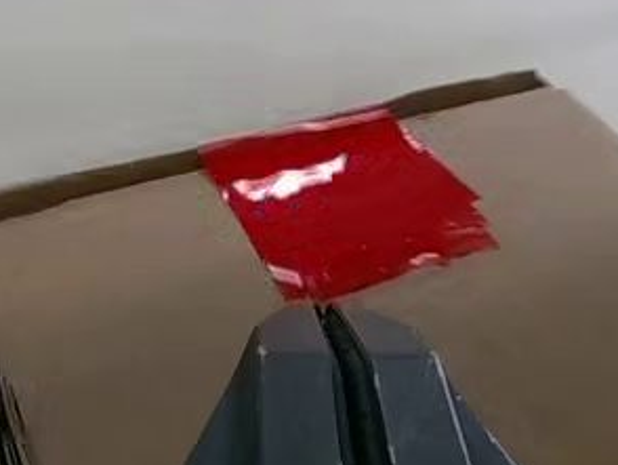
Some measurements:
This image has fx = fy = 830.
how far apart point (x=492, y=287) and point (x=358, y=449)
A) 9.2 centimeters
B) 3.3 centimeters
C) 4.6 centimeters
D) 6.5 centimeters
A
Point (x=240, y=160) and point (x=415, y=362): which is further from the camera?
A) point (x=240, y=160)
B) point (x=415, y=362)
A
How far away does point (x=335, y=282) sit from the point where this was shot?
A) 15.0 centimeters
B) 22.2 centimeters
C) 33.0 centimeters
A
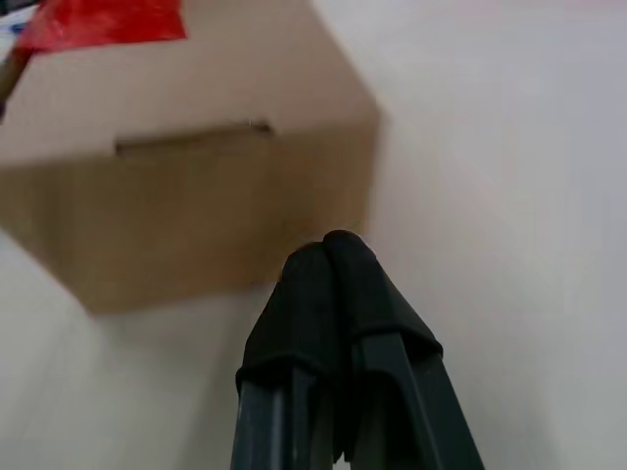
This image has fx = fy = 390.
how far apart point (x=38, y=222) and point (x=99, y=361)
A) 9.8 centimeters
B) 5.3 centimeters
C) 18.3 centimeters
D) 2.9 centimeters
B
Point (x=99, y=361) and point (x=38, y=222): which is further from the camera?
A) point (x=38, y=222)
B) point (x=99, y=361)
B
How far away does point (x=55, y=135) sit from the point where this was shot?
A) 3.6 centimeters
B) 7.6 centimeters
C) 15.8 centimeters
B
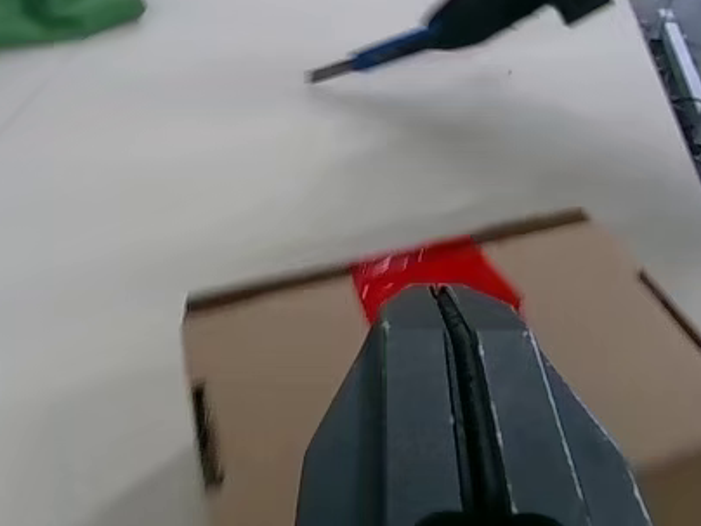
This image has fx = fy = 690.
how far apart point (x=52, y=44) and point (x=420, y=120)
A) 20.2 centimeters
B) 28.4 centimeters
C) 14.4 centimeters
B
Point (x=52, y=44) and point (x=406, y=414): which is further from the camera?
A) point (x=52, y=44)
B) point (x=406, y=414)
A
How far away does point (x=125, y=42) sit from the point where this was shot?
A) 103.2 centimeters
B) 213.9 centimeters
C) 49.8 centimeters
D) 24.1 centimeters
C
